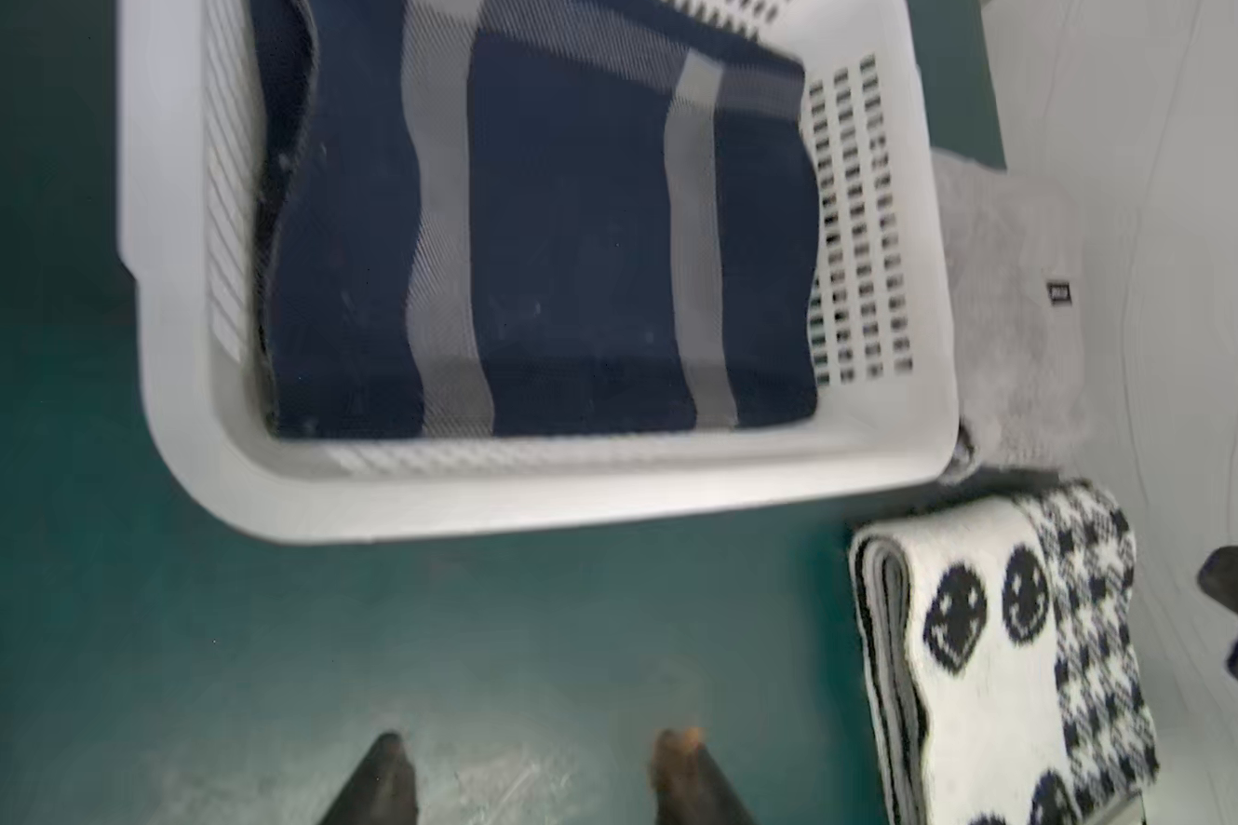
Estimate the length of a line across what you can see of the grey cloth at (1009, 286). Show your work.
Physical span ~ 21.6 cm
Opposite edges: (1006, 175), (1016, 468)
Apparent span = sqrt((1016 - 1006)**2 + (468 - 175)**2) = 293 px
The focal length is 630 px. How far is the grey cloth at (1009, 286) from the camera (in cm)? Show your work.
Distance from the camera = focal length * physical span / apparent span = 630 * 21.6 / 293 = 46.4 cm
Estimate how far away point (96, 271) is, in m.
0.224
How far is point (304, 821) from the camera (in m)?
0.238
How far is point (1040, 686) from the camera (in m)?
0.436
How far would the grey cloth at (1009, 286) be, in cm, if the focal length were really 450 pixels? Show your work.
Distance from the camera = focal length * physical span / apparent span = 450 * 21.6 / 293 = 33.2 cm
